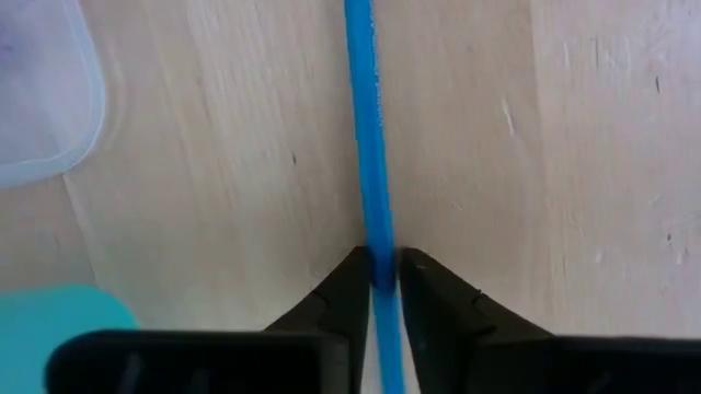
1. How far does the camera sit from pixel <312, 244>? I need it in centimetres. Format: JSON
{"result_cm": 9.1}
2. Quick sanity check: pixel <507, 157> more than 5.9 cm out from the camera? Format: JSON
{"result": true}
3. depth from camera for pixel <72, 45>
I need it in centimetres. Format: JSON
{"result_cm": 8.0}
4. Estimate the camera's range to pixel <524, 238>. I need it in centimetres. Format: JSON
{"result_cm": 9.3}
